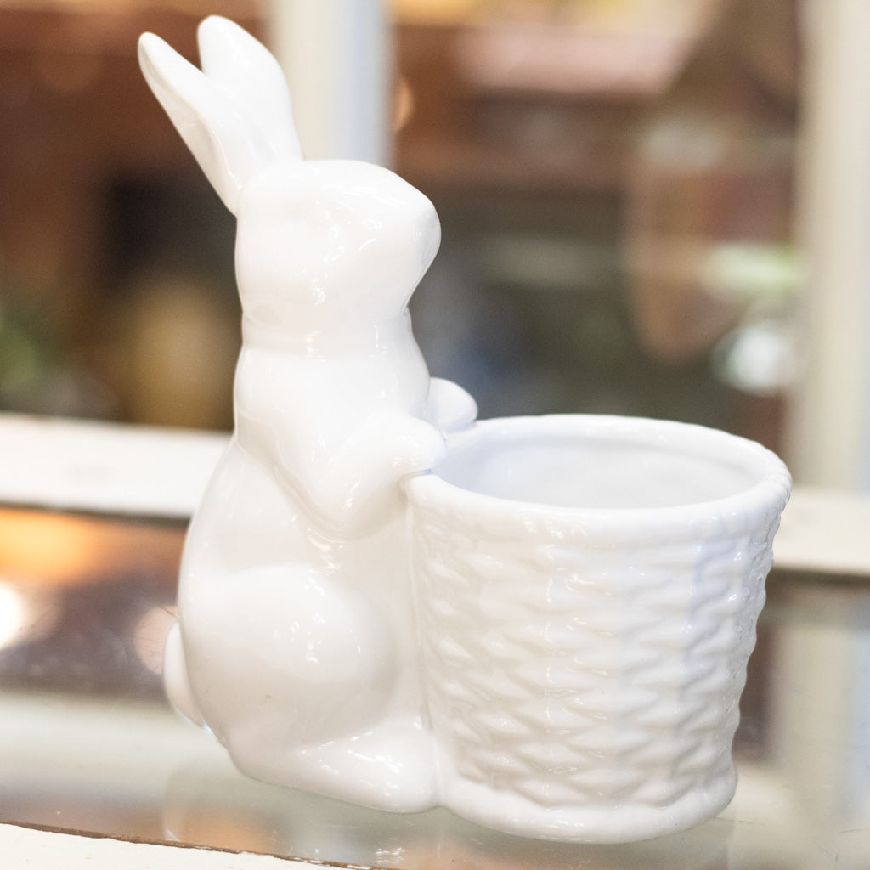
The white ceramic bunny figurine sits 18.6 in from the camera.
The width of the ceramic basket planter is 4.0 in.
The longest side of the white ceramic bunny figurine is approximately 7.4 in.
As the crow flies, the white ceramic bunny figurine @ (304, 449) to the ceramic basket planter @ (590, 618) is 3.2 in.
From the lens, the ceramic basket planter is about 17.7 in away.
